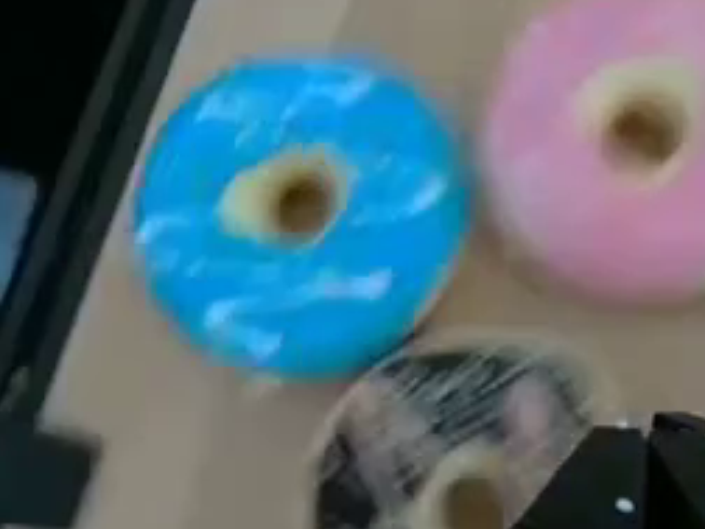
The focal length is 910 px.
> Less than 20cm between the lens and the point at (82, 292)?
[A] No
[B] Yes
[A]
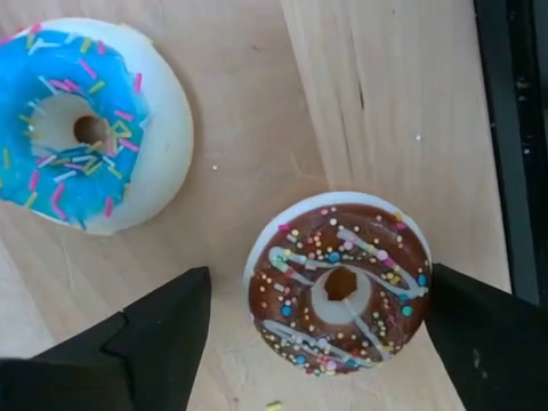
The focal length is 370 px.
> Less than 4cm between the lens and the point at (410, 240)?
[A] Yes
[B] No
[B]
